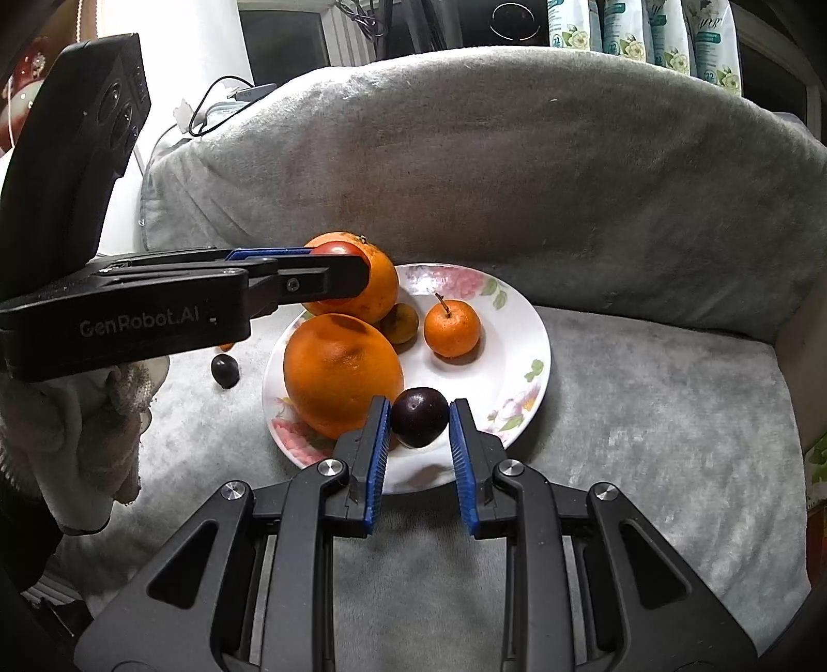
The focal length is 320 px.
Measured across, the small mandarin comes to 3.9 centimetres.
Of the small mandarin and the dark plum, the one sitting further away is the small mandarin.
The scene depth at the brownish fruit is 21.9 centimetres.
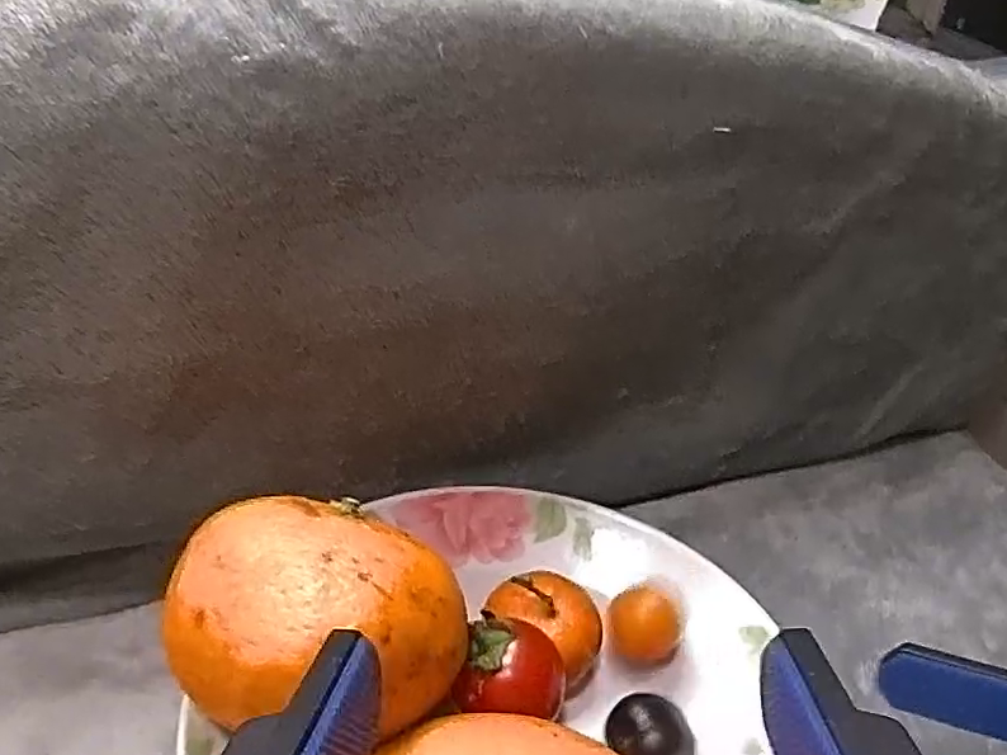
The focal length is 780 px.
Measured across, the tiny orange fruit comes to 2.4 centimetres.
Of the thick grey cushion and the tiny orange fruit, the one sitting further away is the tiny orange fruit.
The scene depth at the red tomato is 19.1 centimetres.
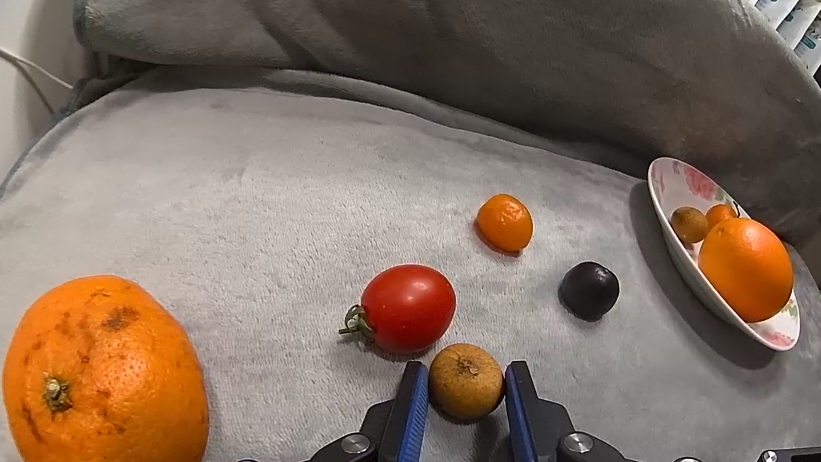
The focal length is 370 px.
Measured across, the cherry tomato comes to 3.2 centimetres.
Of the small brown fruit and the grey blanket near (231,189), the one sitting further away is the grey blanket.
The scene depth at the cherry tomato is 11.9 centimetres.
